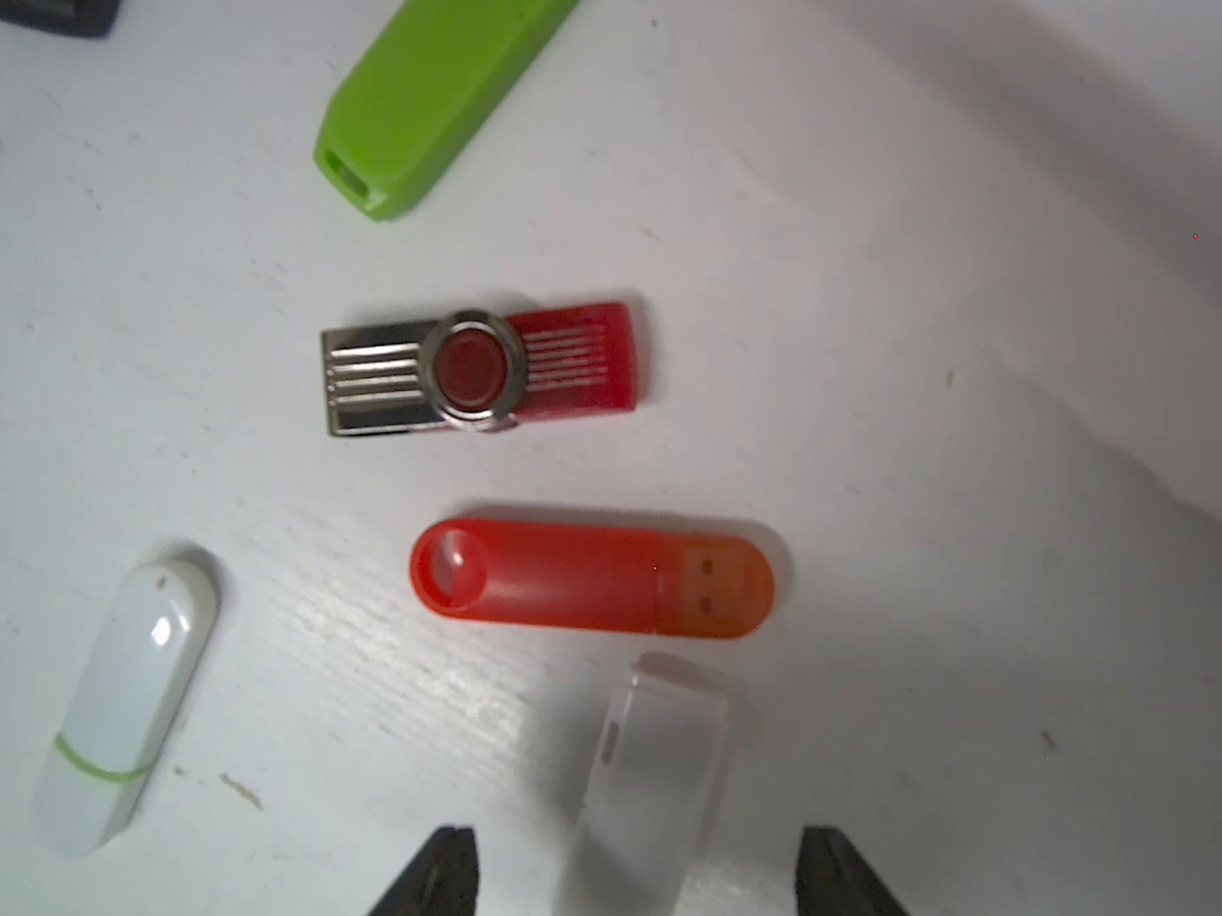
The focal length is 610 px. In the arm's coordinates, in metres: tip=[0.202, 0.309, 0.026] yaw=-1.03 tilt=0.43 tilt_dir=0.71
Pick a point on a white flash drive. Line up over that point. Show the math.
White flash drive: at (148, 646)
Going straight down, the gripper lands at: (630, 800)
Error right in the picture ≈ -0.088 m
Error up in the picture ≈ 0.026 m
Picture right, in the arm's axes = (cos(yaw), sin(yaw)) = (cos(-1.03), sin(-1.03)) = (0.515, -0.857)
Picture up, in the arm's axes = (-sin(yaw), cos(yaw)) = (0.857, 0.515)
Move = error right × picture right + error up × picture up = -0.088 × (0.515, -0.857) + 0.026 × (0.857, 0.515) = (-0.023, 0.089) m
New position = tip + move = (0.202, 0.309) + (-0.023, 0.089) = (0.179, 0.398) m
Distance to move = √((-0.023)² + 0.089²) = 0.092 m
Lined up already (within 0.02 m)? 0.092 ≥ 0.02, so no
